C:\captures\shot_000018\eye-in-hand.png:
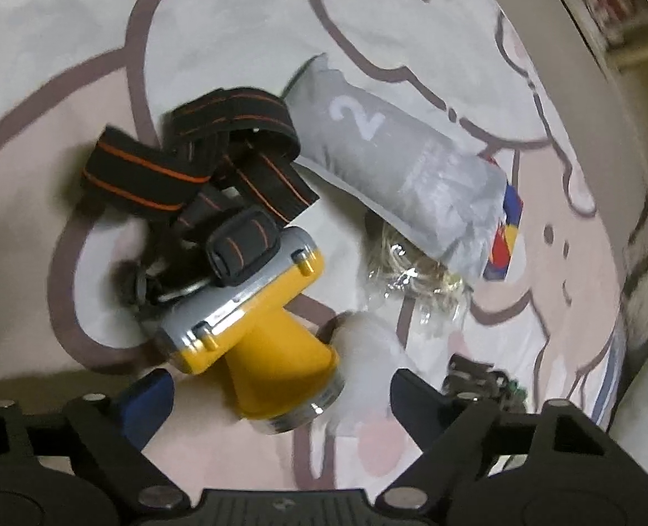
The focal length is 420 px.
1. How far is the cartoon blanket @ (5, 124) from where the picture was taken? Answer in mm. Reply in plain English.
It's roughly 125 mm from the lens.
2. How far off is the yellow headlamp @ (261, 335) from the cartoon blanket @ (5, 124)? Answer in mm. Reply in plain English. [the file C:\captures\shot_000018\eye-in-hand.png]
Best guess: 140 mm.
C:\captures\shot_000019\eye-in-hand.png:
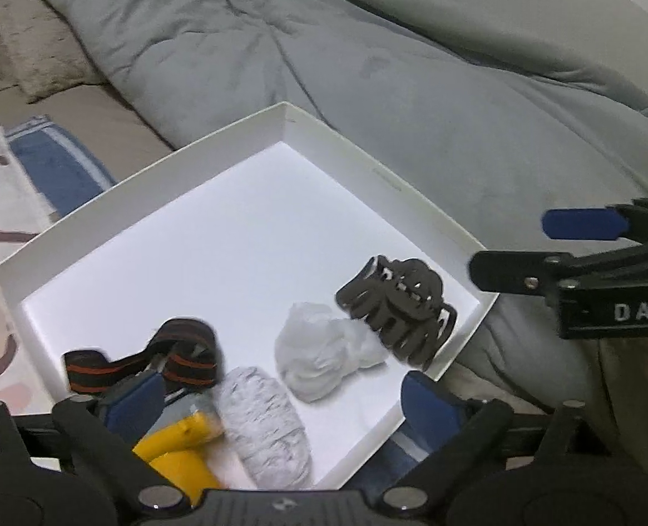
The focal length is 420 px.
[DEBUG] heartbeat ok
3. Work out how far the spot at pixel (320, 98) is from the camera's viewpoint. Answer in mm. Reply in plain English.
I'd estimate 414 mm.
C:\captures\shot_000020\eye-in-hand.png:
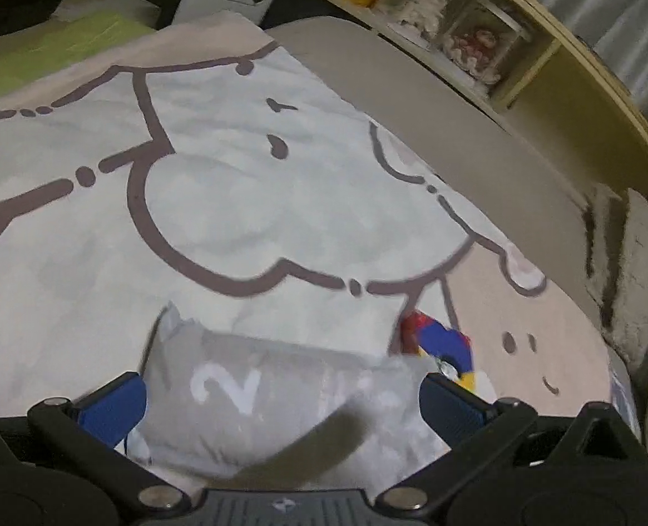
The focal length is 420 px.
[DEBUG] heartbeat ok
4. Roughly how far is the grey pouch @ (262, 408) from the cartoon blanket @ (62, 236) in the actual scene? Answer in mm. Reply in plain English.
They're about 135 mm apart.
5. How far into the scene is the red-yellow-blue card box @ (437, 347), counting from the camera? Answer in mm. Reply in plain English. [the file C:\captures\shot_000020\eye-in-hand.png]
Roughly 293 mm.
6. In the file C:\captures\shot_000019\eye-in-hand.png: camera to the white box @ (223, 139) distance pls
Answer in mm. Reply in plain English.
Around 366 mm.
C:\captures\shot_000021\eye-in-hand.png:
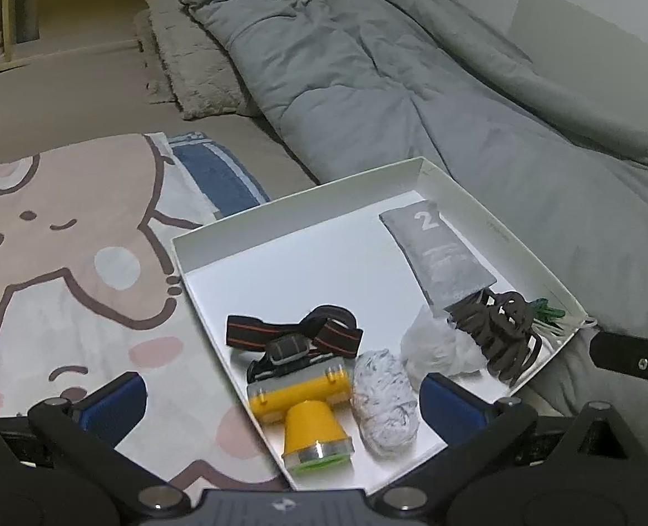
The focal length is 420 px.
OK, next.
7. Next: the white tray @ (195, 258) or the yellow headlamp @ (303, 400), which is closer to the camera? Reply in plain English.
The yellow headlamp is closer.
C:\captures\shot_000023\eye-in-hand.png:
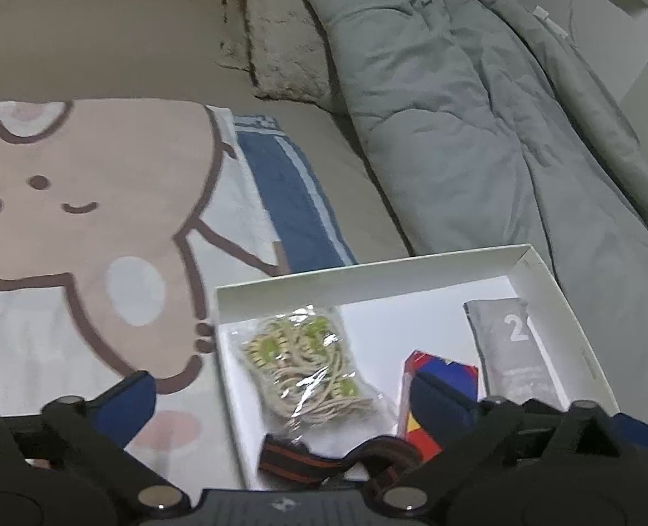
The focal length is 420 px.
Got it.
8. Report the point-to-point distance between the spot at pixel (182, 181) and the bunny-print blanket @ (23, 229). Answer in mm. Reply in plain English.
Roughly 159 mm.
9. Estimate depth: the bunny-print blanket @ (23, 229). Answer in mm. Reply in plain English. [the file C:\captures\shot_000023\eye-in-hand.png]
That's 283 mm.
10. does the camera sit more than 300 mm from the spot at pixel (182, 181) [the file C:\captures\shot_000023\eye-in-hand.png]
yes
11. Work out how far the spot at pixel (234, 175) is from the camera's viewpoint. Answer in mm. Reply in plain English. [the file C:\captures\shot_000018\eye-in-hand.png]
The spot at pixel (234, 175) sits about 170 mm away.
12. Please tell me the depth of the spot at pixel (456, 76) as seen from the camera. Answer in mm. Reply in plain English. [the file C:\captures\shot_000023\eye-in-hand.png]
About 548 mm.
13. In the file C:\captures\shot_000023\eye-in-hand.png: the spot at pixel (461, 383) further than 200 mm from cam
yes
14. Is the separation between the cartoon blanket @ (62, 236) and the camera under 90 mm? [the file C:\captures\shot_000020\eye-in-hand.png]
no
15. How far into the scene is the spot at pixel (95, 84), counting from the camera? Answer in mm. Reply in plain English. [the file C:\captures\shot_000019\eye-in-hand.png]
About 579 mm.
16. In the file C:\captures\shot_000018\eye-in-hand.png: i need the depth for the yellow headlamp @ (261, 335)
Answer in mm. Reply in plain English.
161 mm.
